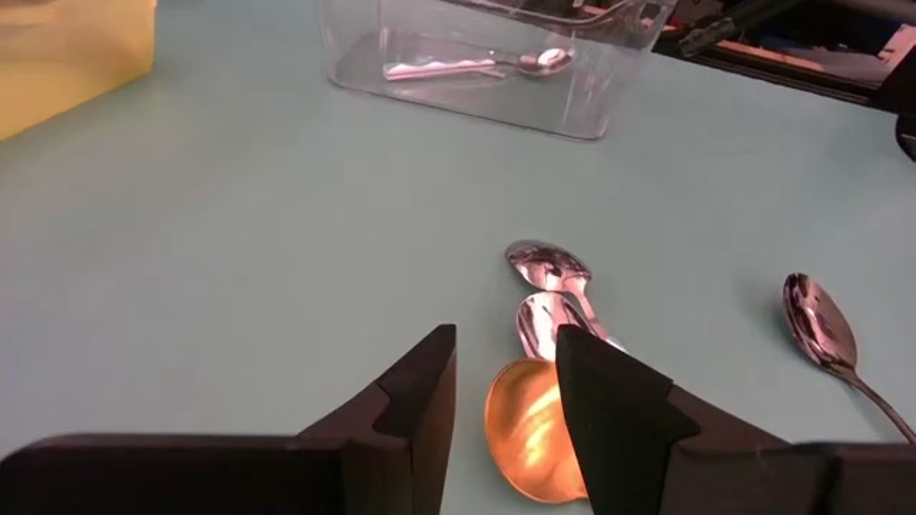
The vertical direction in the image that takes the gripper away from the gold spoon at (530, 429) is up.
The correct sideways move for the gripper to line up with the gold spoon at (530, 429) is to the right.
The answer for where the silver spoon at (473, 65) is vertically in the image relative to the gold spoon at (530, 429) is up.
